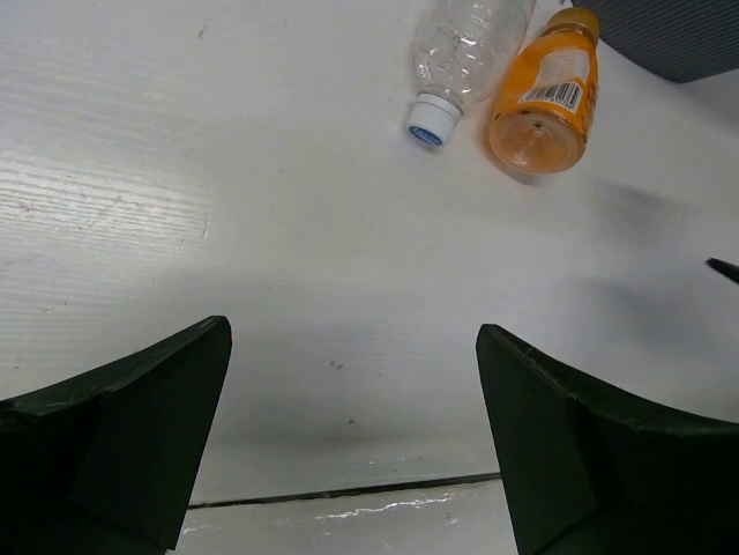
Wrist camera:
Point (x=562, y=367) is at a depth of 10.3 cm.
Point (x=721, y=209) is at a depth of 45.2 cm.
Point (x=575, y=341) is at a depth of 37.8 cm.
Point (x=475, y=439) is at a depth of 34.0 cm.
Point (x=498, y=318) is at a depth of 34.4 cm.
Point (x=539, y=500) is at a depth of 9.5 cm.
